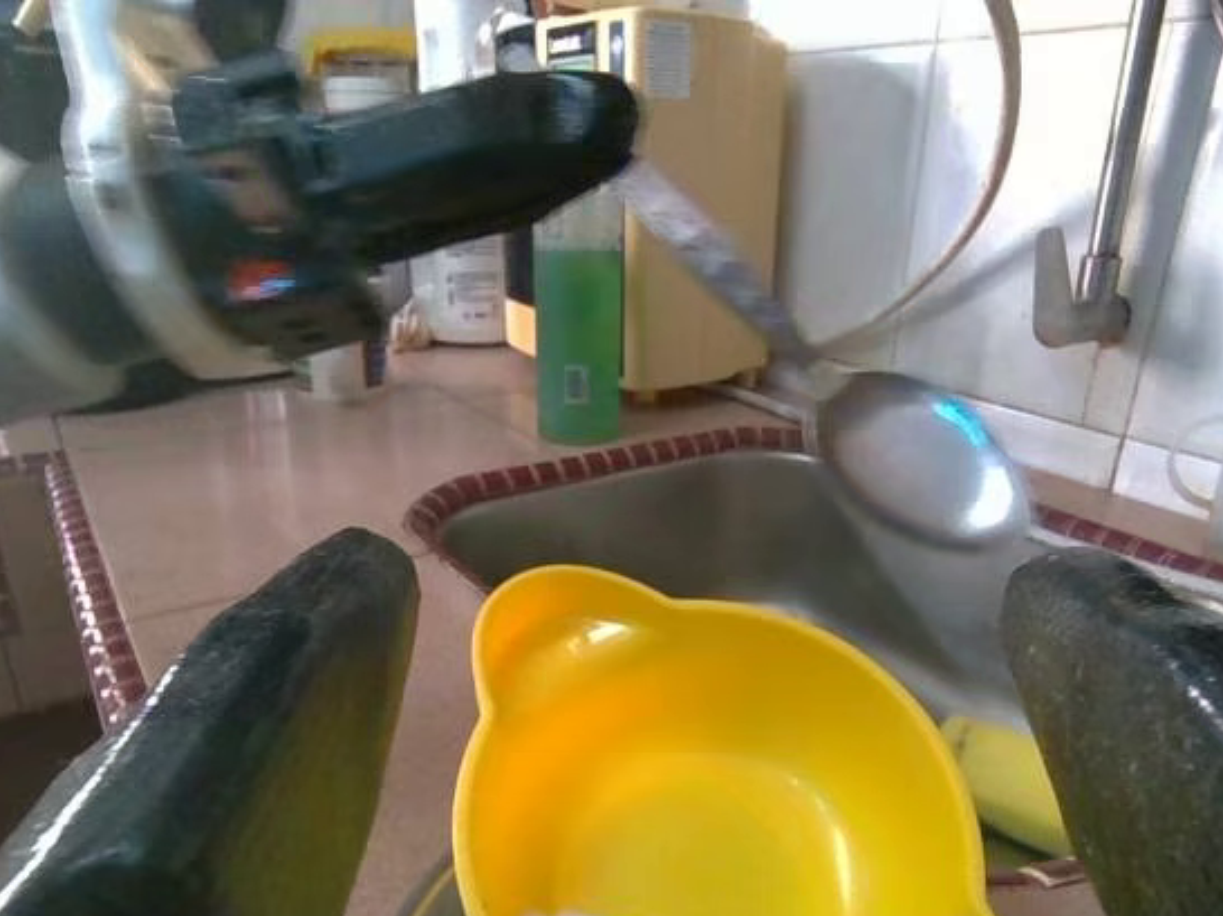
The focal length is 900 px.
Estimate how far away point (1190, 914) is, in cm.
6.8
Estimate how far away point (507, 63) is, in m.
0.772
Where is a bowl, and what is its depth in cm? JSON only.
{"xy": [702, 773], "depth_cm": 23.4}
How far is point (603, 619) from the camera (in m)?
0.232
